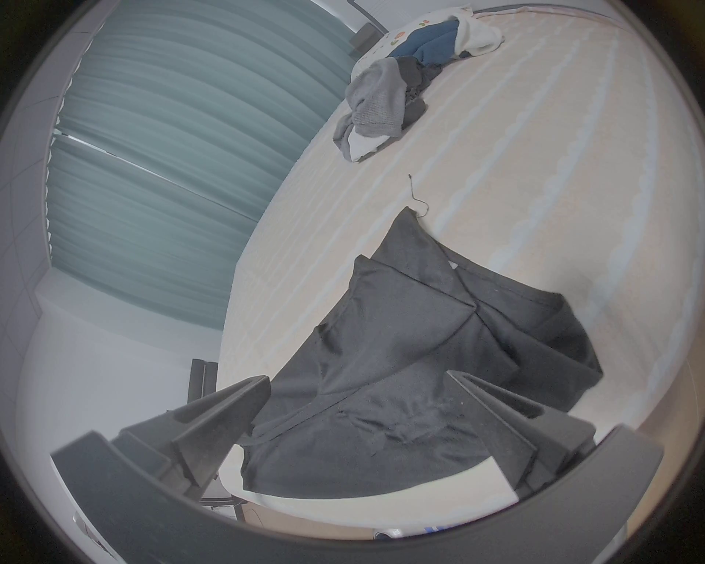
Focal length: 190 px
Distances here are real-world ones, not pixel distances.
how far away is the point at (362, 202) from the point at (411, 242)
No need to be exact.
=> 0.15 m.
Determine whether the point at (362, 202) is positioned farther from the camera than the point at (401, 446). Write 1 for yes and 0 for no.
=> 1
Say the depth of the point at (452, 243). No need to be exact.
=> 0.17 m.
